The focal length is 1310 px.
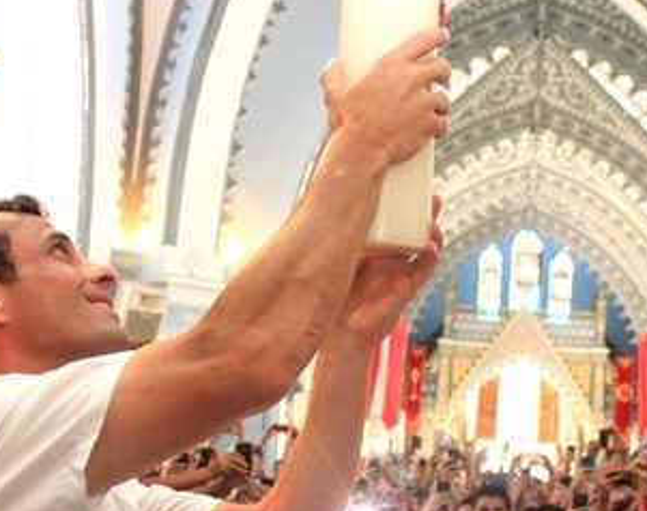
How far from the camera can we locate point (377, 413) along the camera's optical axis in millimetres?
18917

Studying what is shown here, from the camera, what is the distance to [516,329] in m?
31.6

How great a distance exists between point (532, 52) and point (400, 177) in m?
16.3

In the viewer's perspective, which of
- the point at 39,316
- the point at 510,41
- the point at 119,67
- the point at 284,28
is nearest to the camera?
the point at 39,316

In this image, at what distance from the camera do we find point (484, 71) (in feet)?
56.5

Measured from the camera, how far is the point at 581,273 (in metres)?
33.2

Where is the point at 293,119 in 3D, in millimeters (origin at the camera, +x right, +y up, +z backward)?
(-239, 1100, -10562)

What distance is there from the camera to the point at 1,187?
926cm

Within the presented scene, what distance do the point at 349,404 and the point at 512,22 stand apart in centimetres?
1361

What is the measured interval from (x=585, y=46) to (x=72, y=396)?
13994 millimetres

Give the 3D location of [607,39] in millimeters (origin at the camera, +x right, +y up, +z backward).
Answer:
(3128, 2385, -14238)

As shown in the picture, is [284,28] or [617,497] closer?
[617,497]

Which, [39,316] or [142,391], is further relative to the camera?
[39,316]

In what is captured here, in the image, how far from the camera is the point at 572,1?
14211mm

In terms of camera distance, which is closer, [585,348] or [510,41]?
[510,41]

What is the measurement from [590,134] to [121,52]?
426 inches

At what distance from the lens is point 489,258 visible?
32.8 meters

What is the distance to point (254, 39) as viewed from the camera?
8817 mm

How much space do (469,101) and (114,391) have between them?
16.9 metres

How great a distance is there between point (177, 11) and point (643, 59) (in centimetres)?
681

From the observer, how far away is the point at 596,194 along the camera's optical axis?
2302 cm

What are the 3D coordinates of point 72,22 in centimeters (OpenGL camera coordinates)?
(-162, 151, -858)

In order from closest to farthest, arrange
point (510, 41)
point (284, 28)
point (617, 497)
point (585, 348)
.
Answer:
1. point (617, 497)
2. point (284, 28)
3. point (510, 41)
4. point (585, 348)
